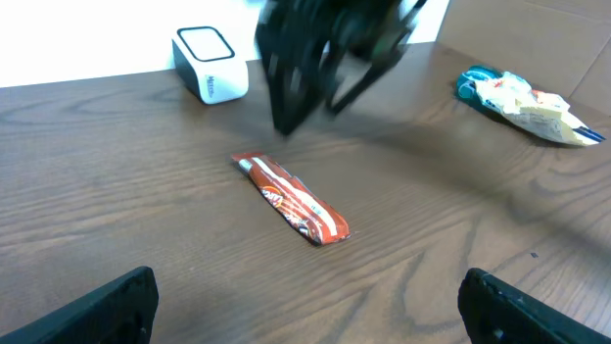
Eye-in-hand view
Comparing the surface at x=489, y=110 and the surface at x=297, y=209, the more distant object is the surface at x=489, y=110.
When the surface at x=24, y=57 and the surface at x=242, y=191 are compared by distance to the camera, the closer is the surface at x=242, y=191.
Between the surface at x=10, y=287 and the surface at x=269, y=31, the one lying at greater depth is the surface at x=10, y=287.
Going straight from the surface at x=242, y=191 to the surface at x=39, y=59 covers 15.7 in.
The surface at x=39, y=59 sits 18.9 in from the camera.
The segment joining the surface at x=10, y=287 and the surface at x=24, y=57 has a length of 15.2 in.
